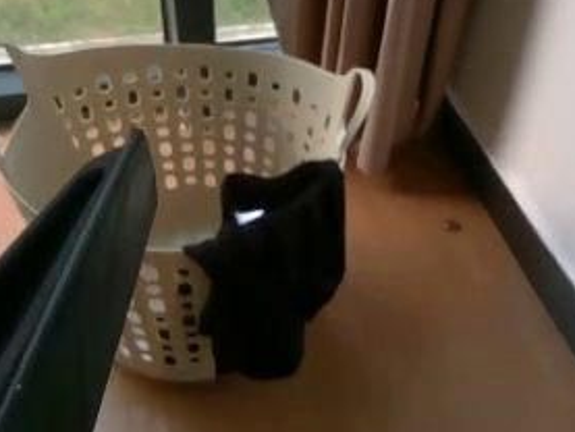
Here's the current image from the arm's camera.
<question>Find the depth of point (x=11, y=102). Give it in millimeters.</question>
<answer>1324 mm.</answer>
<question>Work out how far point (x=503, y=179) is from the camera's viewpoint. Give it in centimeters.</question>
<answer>111.3 cm.</answer>
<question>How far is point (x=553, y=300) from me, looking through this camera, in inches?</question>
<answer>40.7 in.</answer>
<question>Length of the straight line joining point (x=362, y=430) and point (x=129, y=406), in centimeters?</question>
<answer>30.7 cm.</answer>
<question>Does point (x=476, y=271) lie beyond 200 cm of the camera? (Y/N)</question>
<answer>N.</answer>
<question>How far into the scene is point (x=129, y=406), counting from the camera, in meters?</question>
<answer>0.900 m.</answer>
